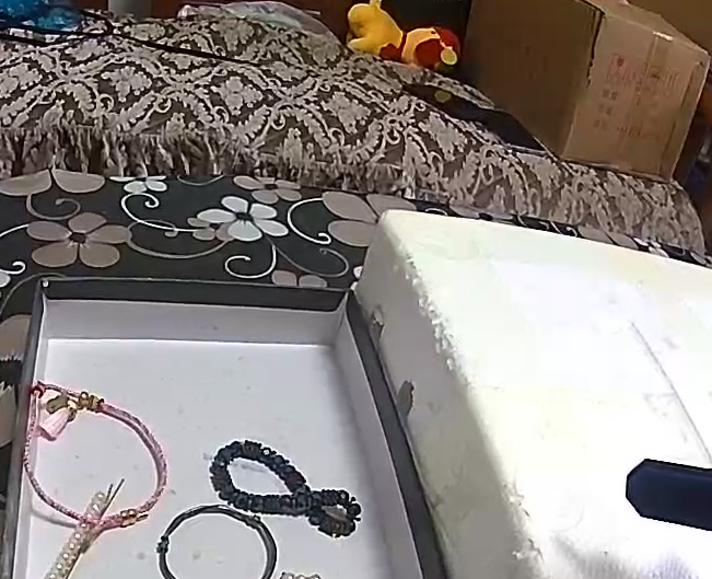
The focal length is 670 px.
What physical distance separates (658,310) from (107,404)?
0.31 metres

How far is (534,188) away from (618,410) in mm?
751

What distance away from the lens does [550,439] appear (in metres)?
0.25

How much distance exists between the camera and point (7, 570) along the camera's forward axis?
0.20 metres

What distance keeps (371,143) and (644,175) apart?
0.56 metres

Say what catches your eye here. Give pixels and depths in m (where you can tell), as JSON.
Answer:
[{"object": "white foam slab", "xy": [623, 421], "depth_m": 0.274}, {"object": "wooden sofa", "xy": [210, 82], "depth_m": 0.952}, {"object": "pink cord bracelet", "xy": [97, 450]}]

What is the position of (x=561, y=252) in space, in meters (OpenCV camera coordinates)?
(0.118, -0.025, 0.372)

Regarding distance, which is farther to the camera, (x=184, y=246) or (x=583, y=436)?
(x=184, y=246)

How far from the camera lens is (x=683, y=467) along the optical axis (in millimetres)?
181

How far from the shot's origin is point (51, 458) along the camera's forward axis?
28.0cm

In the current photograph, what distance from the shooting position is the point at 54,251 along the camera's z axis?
1.330 feet

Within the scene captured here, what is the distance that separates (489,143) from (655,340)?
74.3 cm

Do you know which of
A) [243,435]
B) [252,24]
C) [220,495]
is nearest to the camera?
[220,495]

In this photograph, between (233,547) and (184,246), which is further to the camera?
(184,246)

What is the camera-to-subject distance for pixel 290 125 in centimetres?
88.7

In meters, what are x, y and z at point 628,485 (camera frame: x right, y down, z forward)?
(0.088, 0.054, 0.192)

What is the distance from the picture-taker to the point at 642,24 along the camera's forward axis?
975 mm

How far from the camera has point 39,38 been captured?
1026 millimetres
